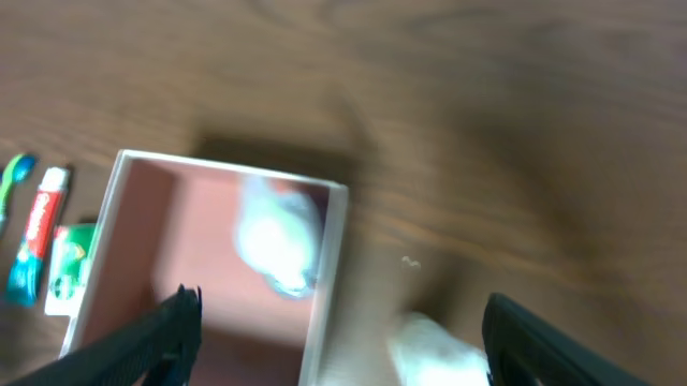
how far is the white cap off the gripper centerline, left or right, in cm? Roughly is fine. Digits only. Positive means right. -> -31
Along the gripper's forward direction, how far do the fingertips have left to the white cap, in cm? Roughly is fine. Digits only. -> 27
